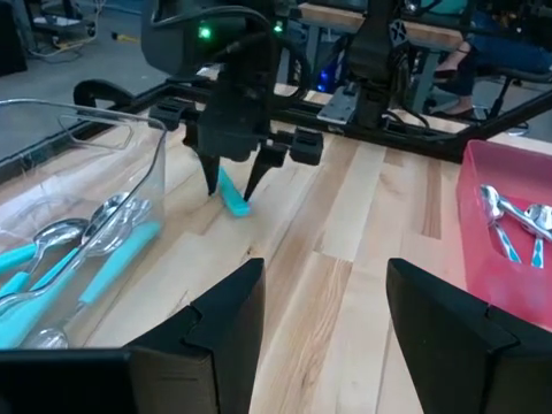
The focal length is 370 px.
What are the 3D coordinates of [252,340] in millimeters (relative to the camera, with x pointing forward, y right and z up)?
(86, -5, -31)

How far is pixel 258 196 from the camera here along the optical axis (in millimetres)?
458

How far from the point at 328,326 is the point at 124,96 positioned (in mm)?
487

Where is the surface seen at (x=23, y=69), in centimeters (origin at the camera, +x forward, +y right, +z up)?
(305.0, -201.3, 109.8)

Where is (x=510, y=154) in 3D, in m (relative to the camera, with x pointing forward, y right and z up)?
(0.486, 0.316, 0.071)

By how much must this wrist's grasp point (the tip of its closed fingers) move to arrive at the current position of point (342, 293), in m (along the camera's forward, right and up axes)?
(0.232, 0.046, -0.060)

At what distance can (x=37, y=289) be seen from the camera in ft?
1.01

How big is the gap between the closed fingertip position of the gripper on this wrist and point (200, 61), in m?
0.24

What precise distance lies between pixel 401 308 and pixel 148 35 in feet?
0.94

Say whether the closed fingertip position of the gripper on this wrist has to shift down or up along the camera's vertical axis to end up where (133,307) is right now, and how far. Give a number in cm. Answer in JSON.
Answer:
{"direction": "down", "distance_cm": 6.3}

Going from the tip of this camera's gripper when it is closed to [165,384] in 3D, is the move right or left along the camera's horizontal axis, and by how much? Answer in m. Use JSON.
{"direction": "left", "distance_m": 0.028}

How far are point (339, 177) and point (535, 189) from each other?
0.27m

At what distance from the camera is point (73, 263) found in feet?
1.09

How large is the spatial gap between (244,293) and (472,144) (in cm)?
50.5

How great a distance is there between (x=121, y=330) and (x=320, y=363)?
0.16m

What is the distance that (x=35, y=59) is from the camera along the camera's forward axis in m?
3.29

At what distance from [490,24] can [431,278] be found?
6.902ft

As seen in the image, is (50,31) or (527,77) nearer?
(527,77)

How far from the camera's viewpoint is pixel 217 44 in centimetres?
29.8

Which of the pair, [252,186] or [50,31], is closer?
[252,186]

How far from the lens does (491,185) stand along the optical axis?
50.8 cm

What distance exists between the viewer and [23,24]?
3.15m

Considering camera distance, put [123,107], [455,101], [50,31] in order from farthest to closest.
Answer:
1. [50,31]
2. [455,101]
3. [123,107]

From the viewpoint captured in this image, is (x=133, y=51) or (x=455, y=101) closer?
(x=455, y=101)

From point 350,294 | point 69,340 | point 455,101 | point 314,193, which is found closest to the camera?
point 69,340

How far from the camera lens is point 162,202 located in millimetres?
425

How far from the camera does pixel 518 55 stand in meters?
1.89
